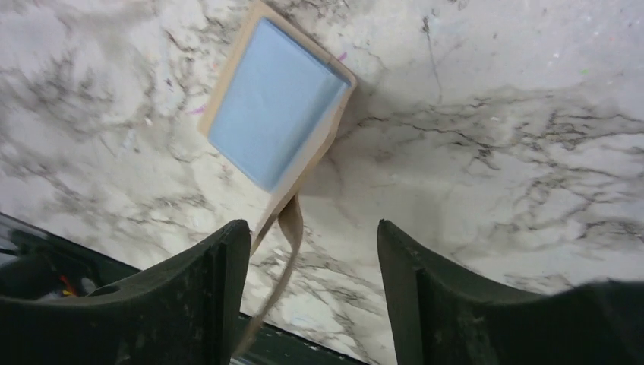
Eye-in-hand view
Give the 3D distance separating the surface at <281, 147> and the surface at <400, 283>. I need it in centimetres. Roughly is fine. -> They're about 13 centimetres apart.
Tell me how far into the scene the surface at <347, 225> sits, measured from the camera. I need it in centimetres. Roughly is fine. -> The camera is 23 centimetres from the surface at <347, 225>.
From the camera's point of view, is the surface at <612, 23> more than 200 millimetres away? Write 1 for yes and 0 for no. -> 0
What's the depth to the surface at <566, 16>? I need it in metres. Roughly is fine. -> Somewhere near 0.14 metres.
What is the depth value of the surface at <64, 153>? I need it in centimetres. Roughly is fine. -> The surface at <64, 153> sits about 36 centimetres away.
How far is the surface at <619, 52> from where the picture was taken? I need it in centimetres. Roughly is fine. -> The surface at <619, 52> sits about 14 centimetres away.
